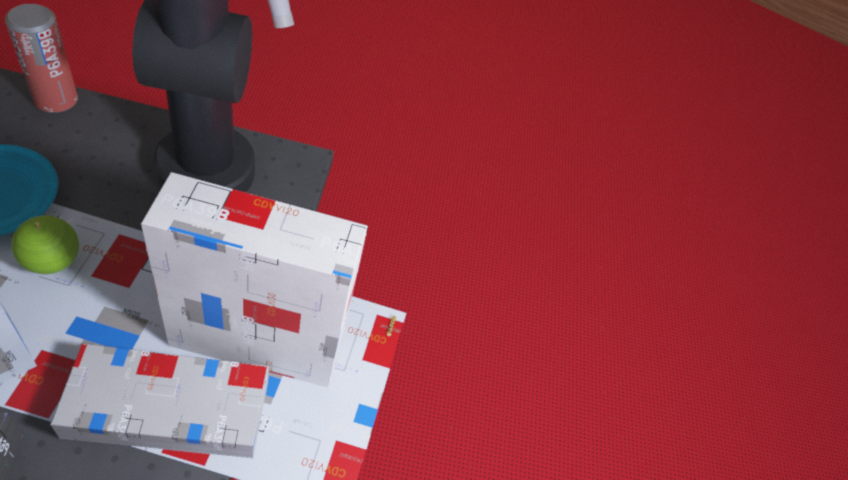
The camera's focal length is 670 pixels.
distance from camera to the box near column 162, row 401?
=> 650 mm.
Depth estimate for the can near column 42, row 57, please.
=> 806 mm.
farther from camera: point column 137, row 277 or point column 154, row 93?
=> Point column 154, row 93.
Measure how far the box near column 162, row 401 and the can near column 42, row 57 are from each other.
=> 456 mm.
